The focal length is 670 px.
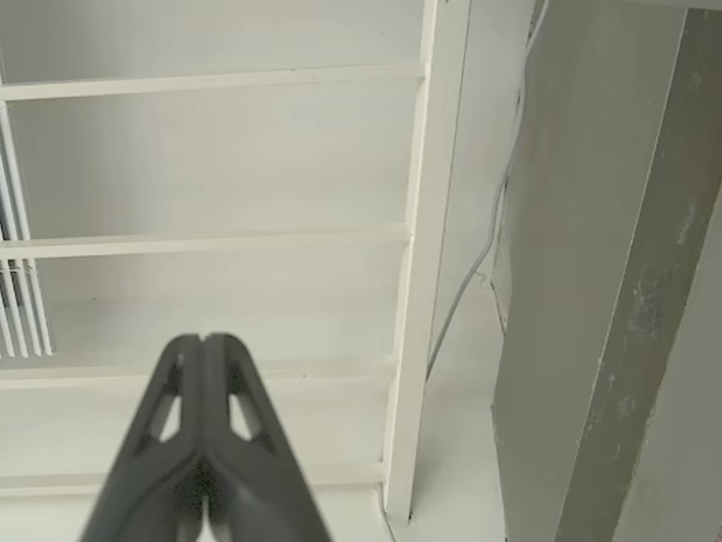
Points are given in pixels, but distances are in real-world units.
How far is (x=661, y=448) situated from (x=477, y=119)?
0.50 meters

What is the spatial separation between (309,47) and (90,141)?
350 mm

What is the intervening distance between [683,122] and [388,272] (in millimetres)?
502

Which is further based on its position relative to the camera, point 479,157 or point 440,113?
point 479,157

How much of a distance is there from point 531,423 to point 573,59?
0.47 m

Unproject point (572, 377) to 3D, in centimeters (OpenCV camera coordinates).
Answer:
(24.4, 12.7, 87.0)

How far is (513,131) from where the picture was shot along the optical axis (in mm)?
1023

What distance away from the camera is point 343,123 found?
1.03 metres

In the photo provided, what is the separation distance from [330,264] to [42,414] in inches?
20.53

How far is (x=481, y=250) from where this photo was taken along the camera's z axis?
1132mm

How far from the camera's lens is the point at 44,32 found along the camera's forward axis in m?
0.88

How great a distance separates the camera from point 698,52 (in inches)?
26.56

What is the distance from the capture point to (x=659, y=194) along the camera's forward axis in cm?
72.9

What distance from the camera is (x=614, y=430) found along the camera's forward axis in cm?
84.8

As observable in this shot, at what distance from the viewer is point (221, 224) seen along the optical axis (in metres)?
1.06

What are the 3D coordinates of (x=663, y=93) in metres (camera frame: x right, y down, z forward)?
(0.268, -0.161, 0.693)

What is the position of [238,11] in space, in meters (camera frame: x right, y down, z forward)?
(-0.168, -0.365, 0.932)

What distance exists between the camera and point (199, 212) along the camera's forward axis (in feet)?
3.41

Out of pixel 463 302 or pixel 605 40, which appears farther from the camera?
pixel 463 302

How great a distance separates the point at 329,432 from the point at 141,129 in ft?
1.80

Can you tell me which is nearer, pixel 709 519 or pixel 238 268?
pixel 709 519
